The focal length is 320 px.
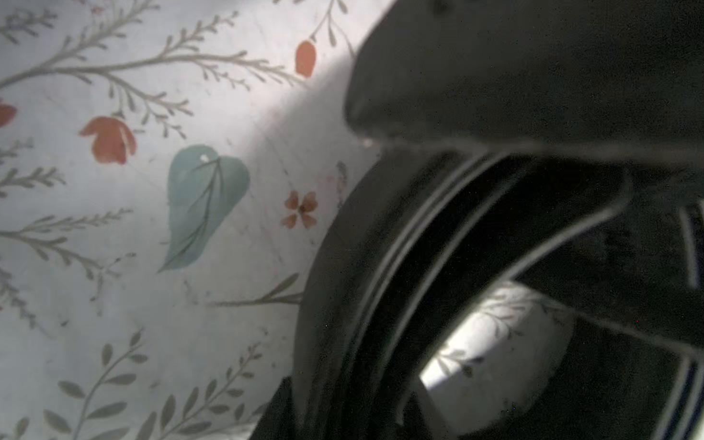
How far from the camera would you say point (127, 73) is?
0.077 metres

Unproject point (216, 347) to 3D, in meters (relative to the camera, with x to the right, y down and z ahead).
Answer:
(-0.039, 0.034, 0.093)

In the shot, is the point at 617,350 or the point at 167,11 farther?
the point at 617,350

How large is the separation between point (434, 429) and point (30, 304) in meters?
0.104

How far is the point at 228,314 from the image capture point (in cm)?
9.2

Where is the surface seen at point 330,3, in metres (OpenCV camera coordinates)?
(-0.006, -0.053, 0.082)

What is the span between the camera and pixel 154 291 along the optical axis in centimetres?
8.7

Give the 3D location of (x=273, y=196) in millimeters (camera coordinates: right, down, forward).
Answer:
(-22, -6, 88)

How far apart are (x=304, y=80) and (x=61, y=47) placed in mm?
57

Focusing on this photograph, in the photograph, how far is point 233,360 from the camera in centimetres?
9.4

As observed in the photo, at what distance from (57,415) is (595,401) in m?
0.164

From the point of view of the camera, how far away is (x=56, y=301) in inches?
3.26

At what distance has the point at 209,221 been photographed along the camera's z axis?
0.086 metres

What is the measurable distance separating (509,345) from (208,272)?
99mm

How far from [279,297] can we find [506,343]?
77 mm

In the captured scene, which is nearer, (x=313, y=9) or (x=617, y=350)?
(x=313, y=9)

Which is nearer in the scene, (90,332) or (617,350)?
(90,332)

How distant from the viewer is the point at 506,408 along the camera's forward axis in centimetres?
11.5

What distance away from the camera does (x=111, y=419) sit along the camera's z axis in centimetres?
9.1

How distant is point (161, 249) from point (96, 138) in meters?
0.030

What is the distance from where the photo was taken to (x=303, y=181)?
8.9 centimetres
